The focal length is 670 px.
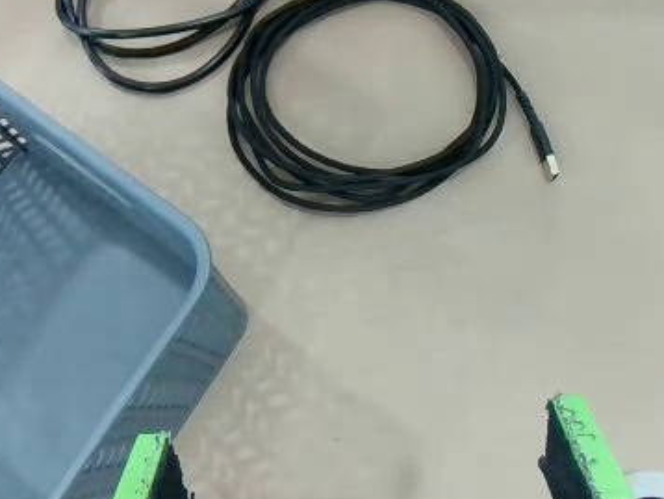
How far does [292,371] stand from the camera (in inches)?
14.73

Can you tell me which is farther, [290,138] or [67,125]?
[67,125]

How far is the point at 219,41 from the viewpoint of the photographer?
429 mm

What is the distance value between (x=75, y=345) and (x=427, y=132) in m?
0.251

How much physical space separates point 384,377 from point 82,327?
184 millimetres

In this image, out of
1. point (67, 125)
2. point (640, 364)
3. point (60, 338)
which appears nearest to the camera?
point (640, 364)

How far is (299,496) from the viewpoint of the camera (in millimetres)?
357

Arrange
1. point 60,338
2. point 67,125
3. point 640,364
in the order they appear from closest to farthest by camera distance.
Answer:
1. point 640,364
2. point 60,338
3. point 67,125

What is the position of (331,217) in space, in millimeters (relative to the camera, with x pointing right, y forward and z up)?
(-1, 393, 18)

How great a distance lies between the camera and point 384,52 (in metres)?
0.416

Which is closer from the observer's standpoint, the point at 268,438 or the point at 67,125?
the point at 268,438

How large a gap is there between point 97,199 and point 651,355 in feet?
1.137

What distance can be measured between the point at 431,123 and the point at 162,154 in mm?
169

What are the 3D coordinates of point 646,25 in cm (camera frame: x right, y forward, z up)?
(21.5, 40.7, 15.3)

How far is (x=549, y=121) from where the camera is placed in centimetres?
39.6

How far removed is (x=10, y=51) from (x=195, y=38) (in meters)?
0.150

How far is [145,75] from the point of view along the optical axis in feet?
1.402

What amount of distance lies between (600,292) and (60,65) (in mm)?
387

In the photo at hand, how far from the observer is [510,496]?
0.348 m

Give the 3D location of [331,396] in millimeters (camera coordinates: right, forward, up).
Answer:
(-1, 369, -82)

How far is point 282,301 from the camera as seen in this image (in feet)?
1.259

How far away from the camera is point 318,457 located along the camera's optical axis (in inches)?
14.23

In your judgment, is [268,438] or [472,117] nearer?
[268,438]
